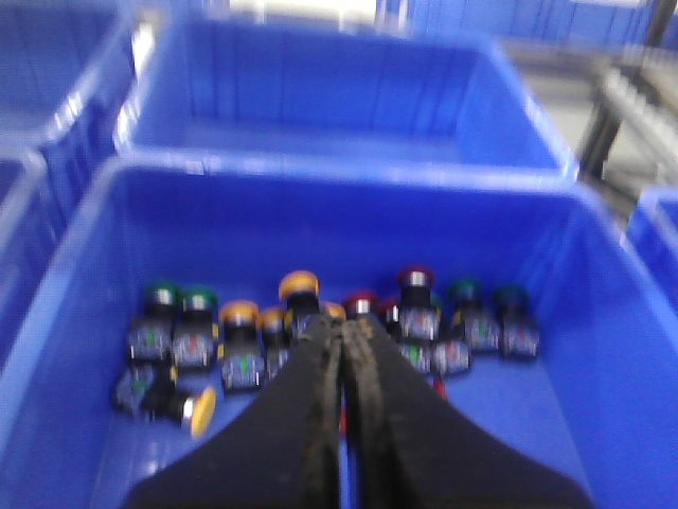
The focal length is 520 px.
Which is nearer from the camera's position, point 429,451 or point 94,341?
point 429,451

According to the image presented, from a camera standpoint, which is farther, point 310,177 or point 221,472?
point 310,177

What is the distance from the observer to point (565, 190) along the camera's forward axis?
474 millimetres

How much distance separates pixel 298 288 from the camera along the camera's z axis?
1.574 ft

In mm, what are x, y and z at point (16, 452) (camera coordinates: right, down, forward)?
(-165, 112, 268)

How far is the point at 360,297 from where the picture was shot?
509mm

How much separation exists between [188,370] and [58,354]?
145 mm

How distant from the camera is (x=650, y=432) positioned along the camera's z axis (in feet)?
1.261

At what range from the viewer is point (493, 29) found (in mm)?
1270

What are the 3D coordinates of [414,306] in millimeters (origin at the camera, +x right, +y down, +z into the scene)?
(70, 70, 490)

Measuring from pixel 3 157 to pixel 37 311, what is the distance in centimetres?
16.3

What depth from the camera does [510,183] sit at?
470mm

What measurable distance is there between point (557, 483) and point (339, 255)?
452mm

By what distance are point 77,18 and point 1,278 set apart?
407 millimetres

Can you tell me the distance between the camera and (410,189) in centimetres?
45.8

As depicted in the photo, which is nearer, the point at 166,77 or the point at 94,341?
the point at 94,341

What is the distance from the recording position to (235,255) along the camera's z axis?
1.629 feet

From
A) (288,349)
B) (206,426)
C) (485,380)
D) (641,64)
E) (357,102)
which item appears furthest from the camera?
(641,64)

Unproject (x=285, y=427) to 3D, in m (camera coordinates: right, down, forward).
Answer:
(-0.007, 0.027, 0.072)

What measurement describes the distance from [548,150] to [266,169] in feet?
0.950

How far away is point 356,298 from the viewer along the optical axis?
0.509 meters

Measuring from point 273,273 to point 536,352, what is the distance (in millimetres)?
264

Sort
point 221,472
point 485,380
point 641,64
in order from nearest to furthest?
point 221,472 → point 485,380 → point 641,64
